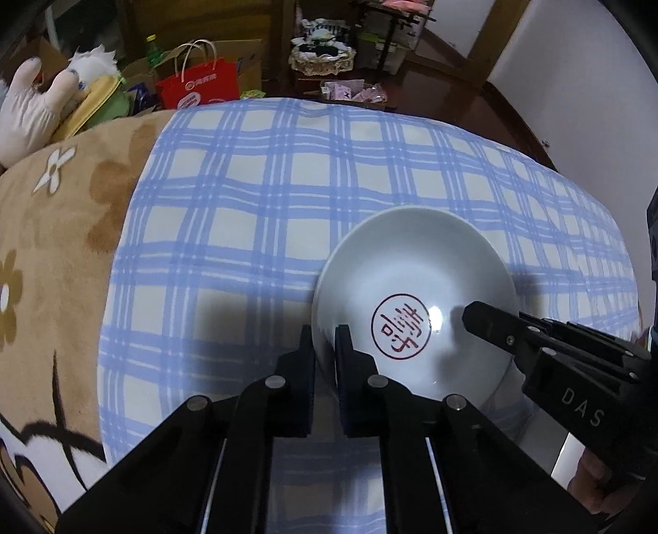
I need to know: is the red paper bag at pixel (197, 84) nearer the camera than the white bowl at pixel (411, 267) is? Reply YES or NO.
NO
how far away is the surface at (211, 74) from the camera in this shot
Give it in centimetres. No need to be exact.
49 cm
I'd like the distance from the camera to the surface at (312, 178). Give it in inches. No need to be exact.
7 in
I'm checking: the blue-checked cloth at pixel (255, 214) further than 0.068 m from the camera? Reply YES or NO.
YES
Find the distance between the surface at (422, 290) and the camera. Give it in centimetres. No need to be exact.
15 cm
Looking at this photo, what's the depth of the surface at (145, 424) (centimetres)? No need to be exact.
10 cm
